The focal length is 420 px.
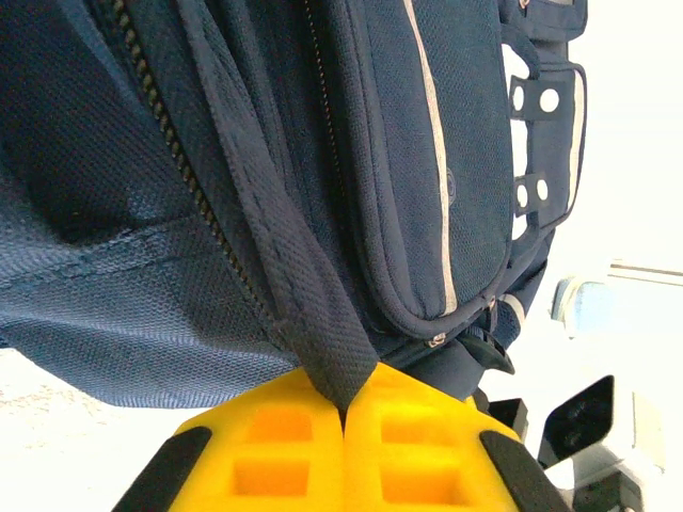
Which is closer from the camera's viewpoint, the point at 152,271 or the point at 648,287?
the point at 152,271

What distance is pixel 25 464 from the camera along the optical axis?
0.533ft

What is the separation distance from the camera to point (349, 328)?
0.237 feet

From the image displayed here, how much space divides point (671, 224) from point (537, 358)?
34.2 cm

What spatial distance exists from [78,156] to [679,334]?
2.952ft

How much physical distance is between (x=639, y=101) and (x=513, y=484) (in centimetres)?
63.3

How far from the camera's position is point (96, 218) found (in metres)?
0.08

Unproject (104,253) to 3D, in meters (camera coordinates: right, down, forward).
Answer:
(-0.045, 0.000, 0.079)

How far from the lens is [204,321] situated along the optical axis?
0.09 meters

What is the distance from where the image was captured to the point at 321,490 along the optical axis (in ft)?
0.17

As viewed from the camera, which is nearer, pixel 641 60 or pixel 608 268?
pixel 641 60

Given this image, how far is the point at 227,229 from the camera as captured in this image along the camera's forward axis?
0.06m

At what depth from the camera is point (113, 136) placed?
0.07 metres

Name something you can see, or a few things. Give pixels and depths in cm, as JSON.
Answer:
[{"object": "dark strap", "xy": [310, 331], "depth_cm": 6.5}]

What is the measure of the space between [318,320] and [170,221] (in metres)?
0.04

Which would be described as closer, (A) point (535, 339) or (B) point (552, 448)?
(B) point (552, 448)

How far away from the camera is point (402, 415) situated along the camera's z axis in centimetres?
7.1

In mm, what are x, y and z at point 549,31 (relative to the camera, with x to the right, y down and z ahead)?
(142, -152, 282)
